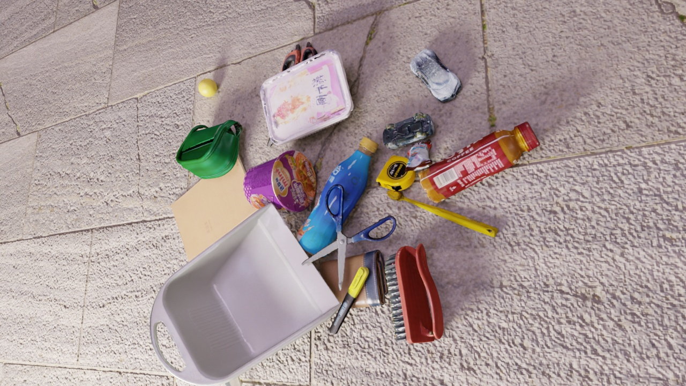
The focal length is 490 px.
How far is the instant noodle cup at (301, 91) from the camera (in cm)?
91.4
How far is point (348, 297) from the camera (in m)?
0.78
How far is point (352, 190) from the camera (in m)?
0.81
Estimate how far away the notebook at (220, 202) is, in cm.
103.1
